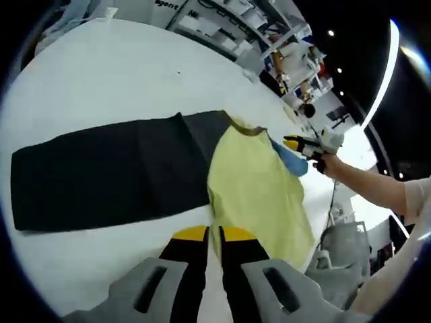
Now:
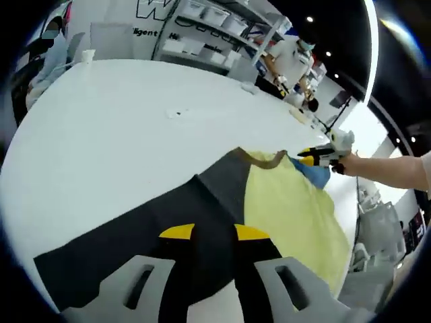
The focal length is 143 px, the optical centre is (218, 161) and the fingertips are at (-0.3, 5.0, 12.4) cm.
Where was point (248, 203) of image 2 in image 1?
[219, 151]
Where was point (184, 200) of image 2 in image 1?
[164, 129]
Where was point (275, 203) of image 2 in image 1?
[244, 162]
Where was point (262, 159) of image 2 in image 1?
[242, 125]
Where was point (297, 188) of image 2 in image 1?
[270, 163]
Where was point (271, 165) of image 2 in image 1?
[248, 133]
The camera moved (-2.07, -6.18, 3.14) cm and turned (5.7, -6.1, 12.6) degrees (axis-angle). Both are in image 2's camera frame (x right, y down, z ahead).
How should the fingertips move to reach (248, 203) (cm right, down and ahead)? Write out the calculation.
Same point in image 1: (219, 151)
Lens distortion: small
With the camera's turn undone = (219, 151) rotated by (-5.7, 6.1, -12.6) degrees = (234, 163)
Disparity in y = 163 - 203 = -40 px
Pixels from centre = 163 - 161 = 2 px
Depth = (focal length * move down - pixels from centre * move ahead) / disparity = (143 * (-6.18) - 2 * 3.14) / (-40) = (-883.74 - 6.28) / (-40) = -890.02 / (-40) = 22.3 cm
Right of the camera ≈ 5.0 cm
Down from the camera ≈ 6.9 cm
Offset = (right, down, depth) - fingertips = (5.0, 6.9, 22.3) - (-0.3, 5.0, 12.4) = (5.3, 1.9, 9.9) cm
Would the fingertips close on that exact spot? no
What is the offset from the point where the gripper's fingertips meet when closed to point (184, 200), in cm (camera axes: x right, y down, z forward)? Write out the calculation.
Same point in image 1: (164, 129)
Lens distortion: too large to triangulate
Depth ≈ 17.5 cm
Right of the camera ≈ -4.3 cm
Down from the camera ≈ 5.1 cm
Offset = (right, down, depth) - fingertips = (-4.3, 5.1, 17.5) - (-0.3, 5.0, 12.4) = (-4.0, 0.1, 5.1) cm
Would the fingertips close on that exact spot? no
